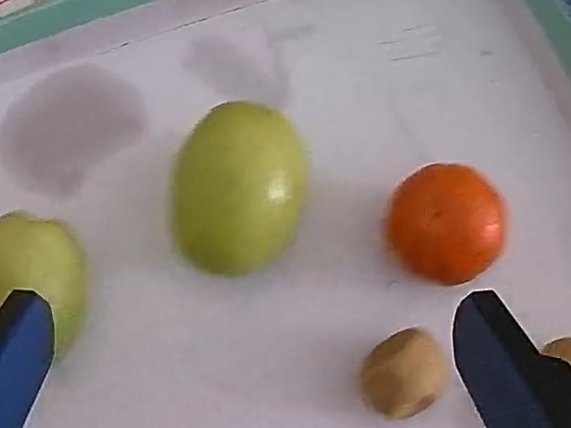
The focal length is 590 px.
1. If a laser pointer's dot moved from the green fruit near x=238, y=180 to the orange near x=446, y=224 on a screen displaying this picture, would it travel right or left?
right
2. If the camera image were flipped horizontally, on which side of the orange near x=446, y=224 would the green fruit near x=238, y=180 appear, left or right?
right
